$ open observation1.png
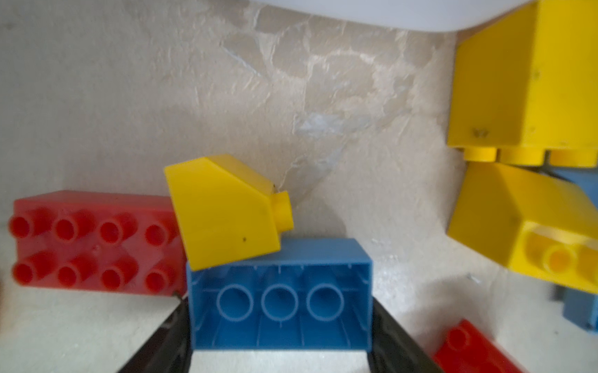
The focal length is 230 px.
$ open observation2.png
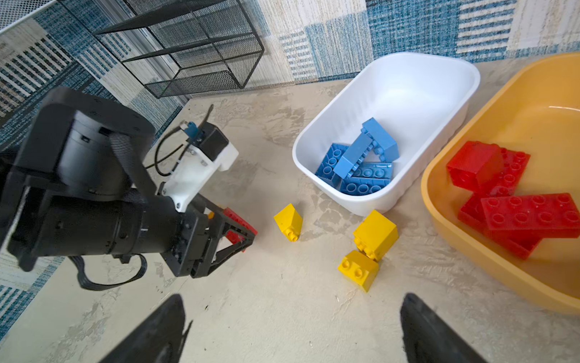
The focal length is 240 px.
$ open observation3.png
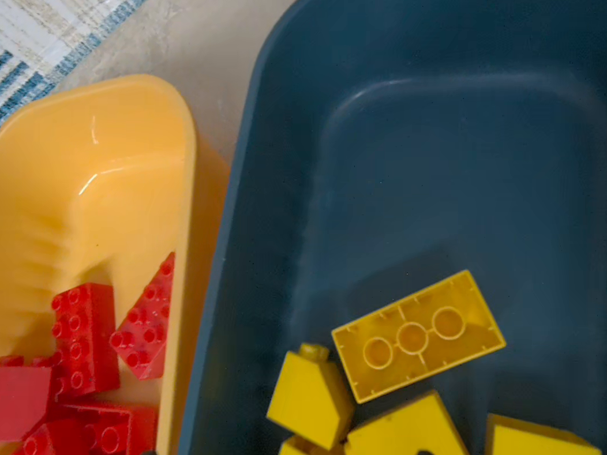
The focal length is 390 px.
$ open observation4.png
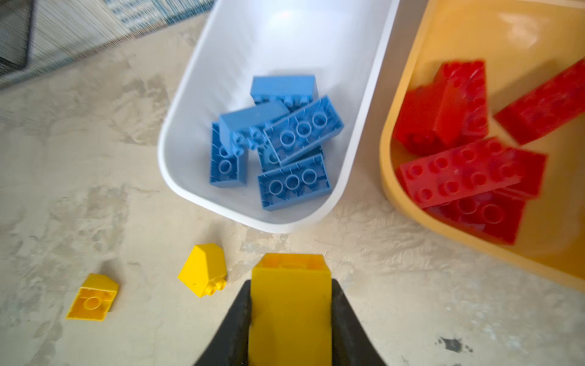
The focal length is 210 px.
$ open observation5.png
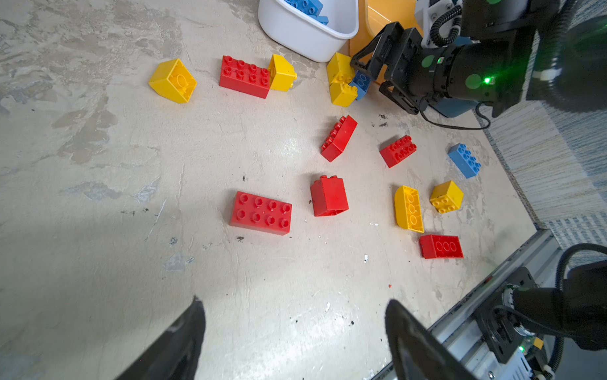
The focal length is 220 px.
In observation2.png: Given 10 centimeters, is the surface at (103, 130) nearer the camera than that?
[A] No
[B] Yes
[A] No

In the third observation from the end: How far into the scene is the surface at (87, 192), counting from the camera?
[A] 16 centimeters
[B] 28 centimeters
[B] 28 centimeters

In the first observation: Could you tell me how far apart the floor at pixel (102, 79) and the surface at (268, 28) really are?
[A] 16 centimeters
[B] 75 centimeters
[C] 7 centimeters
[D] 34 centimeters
[C] 7 centimeters

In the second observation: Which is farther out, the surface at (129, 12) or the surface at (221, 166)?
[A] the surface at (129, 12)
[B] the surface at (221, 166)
[A] the surface at (129, 12)

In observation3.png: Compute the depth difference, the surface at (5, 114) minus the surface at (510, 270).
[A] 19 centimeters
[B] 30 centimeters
[A] 19 centimeters

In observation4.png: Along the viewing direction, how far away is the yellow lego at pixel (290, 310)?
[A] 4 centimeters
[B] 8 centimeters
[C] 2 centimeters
[B] 8 centimeters

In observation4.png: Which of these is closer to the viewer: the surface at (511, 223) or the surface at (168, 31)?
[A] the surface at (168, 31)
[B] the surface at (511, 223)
[B] the surface at (511, 223)

